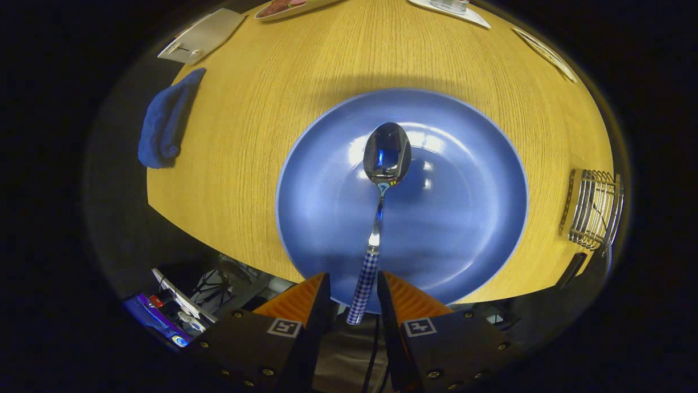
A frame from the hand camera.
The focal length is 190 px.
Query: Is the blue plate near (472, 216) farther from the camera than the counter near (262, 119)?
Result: No.
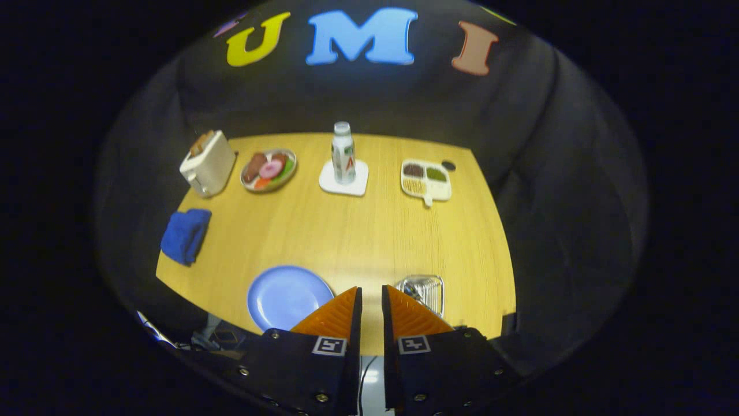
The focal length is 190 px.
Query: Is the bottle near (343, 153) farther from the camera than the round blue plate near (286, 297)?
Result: Yes.
